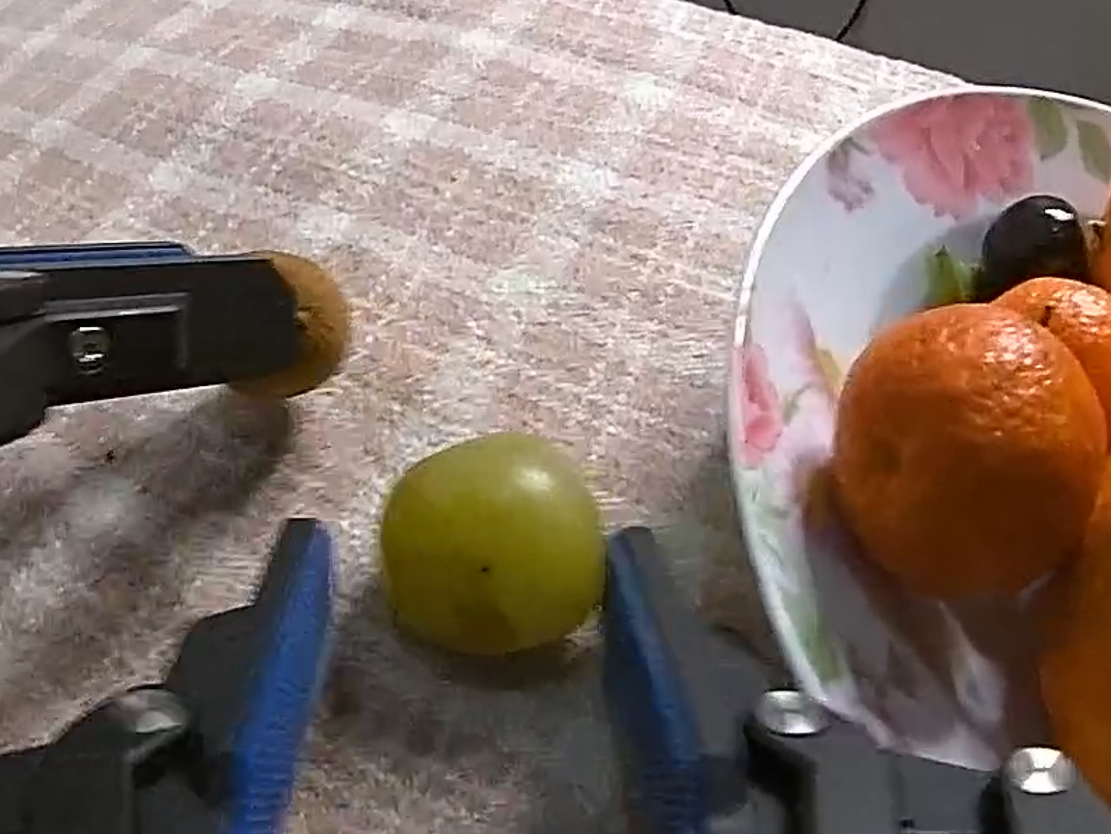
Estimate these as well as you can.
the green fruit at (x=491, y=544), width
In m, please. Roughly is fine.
0.03 m
